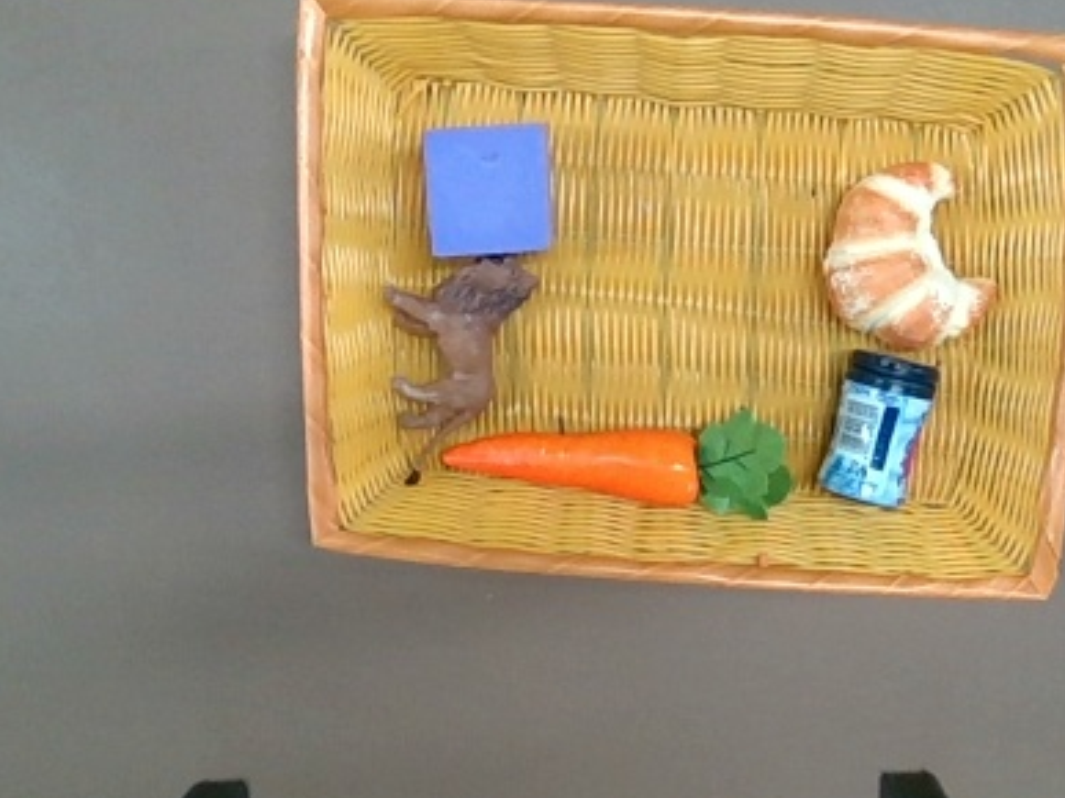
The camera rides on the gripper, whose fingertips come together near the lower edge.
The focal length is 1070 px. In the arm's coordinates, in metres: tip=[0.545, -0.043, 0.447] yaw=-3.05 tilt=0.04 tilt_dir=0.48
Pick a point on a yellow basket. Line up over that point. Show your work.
Yellow basket: at (692, 67)
Spot straight below the gripper: (644, 408)
Offset right in the image ≈ 0.026 m
Offset up in the image ≈ 0.178 m
Image right, in the arm's axes = (cos(yaw), sin(yaw)) = (cos(-3.05), sin(-3.05)) = (-0.996, -0.091)
Image up, in the arm's axes = (-sin(yaw), cos(yaw)) = (0.091, -0.996)
Move = offset right × image right + offset up × image up = 0.026 × (-0.996, -0.091) + 0.178 × (0.091, -0.996) = (-0.010, -0.180) m
New position = tip + move = (0.545, -0.043) + (-0.010, -0.180) = (0.535, -0.223) m
Length of the move = √((-0.010)² + (-0.180)²) = 0.180 m
Lined up to begin with (within 0.02 m)? 0.180 ≥ 0.02, so no
